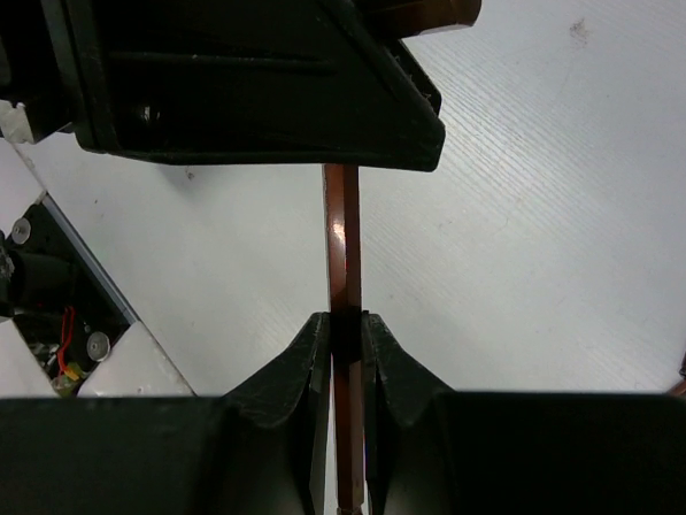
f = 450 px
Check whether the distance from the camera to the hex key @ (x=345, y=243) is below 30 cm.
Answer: Yes
